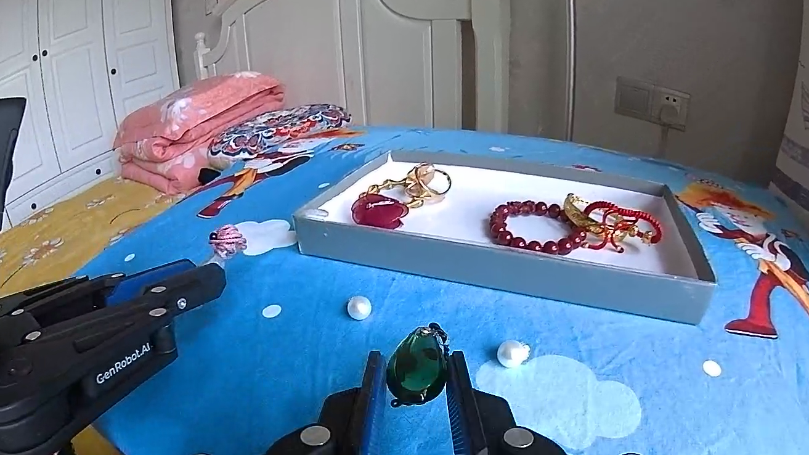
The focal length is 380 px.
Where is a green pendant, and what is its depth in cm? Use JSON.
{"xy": [419, 364], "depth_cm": 12.2}
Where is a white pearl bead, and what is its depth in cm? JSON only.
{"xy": [357, 307], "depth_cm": 21.3}
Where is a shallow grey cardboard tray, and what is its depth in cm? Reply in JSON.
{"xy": [682, 299], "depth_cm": 18.3}
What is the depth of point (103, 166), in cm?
152.1
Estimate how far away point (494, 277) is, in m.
0.227
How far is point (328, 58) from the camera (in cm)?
103.8
